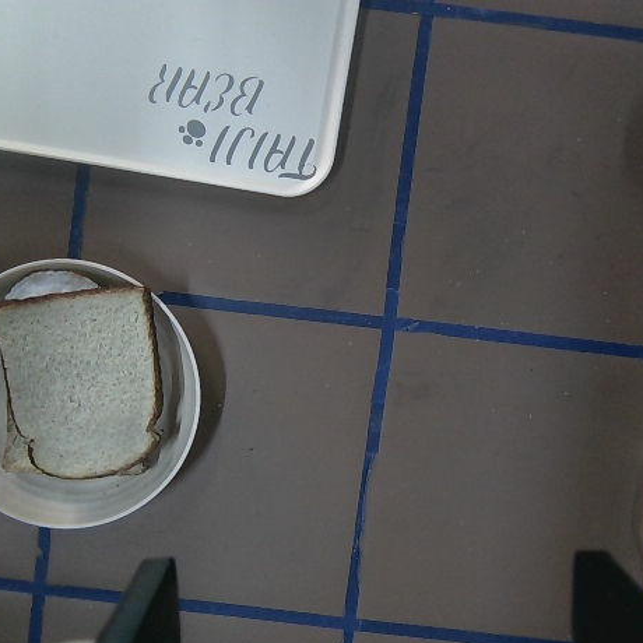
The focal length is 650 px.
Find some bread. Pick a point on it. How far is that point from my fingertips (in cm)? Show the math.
Where the fingertips would meet: at (370, 569), depth ≈ 16.0 cm
Bread: at (78, 357), depth ≈ 46.2 cm
Forward = object depth − fingertip depth = 46.2 − 16.0 = 30.2 cm
Right of the fingertips ≈ -18.5 cm
Down from the fingertips ≈ -4.2 cm
Total distance = √(forward² + right² + down²) = √(30.2² + (-18.5)² + (-4.2)²) = 35.7 cm
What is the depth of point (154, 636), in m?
0.127
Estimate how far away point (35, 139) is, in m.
0.491
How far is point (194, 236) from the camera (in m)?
0.499
